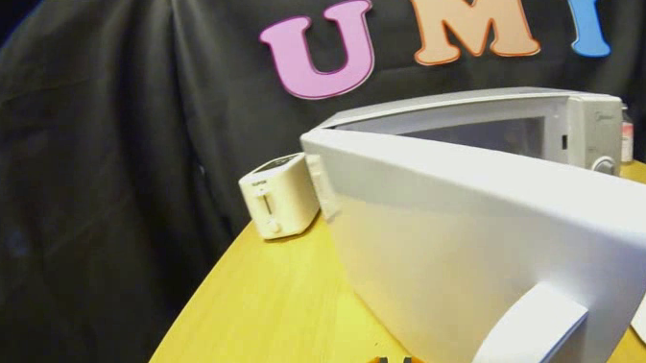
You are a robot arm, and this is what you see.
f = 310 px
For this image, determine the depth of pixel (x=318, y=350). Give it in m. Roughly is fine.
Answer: roughly 0.29 metres
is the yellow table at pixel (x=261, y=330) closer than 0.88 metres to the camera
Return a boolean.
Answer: true
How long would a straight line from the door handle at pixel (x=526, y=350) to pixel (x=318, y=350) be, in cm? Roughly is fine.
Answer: roughly 28 centimetres
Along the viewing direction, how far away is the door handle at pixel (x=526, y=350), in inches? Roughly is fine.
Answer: roughly 3 inches
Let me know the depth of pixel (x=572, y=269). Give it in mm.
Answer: roughly 71 millimetres
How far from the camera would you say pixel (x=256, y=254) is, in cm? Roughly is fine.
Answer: roughly 59 centimetres
